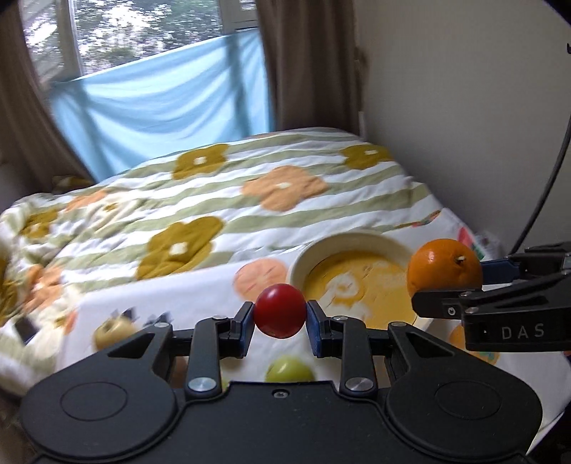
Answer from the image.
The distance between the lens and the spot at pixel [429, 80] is 77 cm.
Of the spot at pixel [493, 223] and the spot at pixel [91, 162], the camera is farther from the spot at pixel [91, 162].
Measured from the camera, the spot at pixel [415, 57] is 78 cm away.
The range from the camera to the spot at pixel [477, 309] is 10 cm.
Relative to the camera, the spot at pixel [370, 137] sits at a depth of 135 cm.
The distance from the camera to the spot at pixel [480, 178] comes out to 72 cm.
